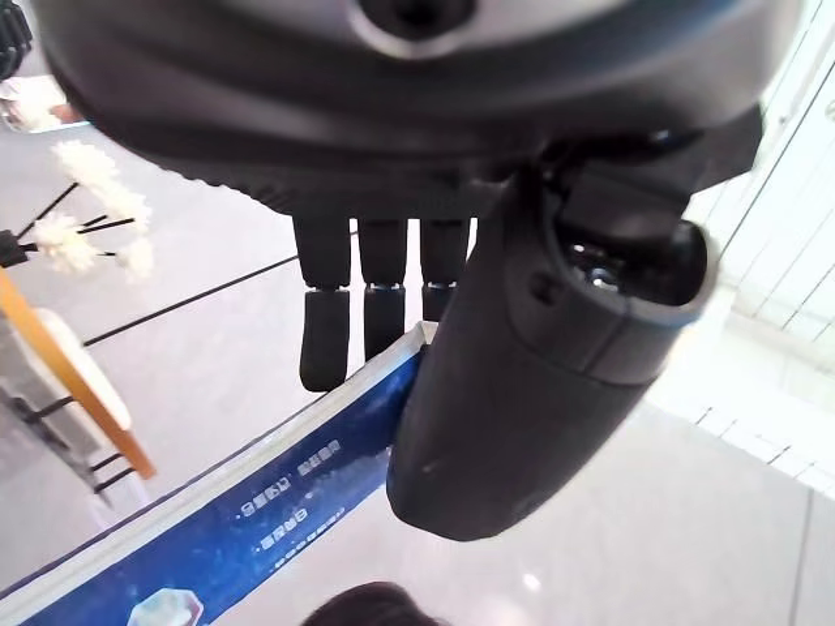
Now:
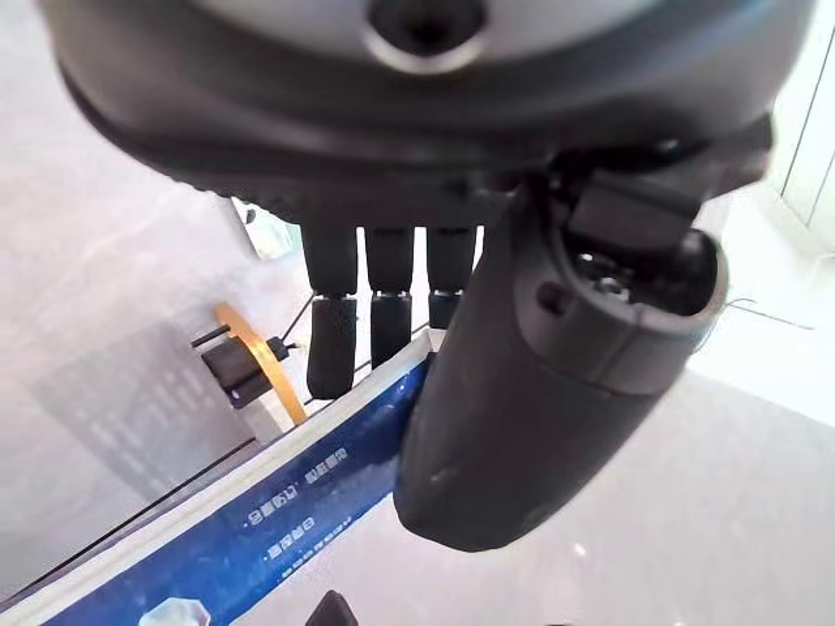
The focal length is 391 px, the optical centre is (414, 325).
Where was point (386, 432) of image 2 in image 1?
on the gripper
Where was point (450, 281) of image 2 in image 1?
moved
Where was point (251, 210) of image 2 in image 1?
moved
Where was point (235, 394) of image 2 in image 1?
moved
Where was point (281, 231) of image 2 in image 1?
moved
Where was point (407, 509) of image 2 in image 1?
on the gripper
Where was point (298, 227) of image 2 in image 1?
moved
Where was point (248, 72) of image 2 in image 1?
on the gripper
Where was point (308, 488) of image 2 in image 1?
on the gripper
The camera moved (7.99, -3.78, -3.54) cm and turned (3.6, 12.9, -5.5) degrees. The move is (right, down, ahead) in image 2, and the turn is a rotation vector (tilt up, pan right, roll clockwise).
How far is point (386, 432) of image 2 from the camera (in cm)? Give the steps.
Match in image 1: it moves with the camera, so can't triangulate
Depth by eye ~ 7.4 cm
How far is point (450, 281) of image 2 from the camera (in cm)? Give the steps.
Match in image 1: it moved, so can't triangulate
Depth by eye ~ 13.3 cm
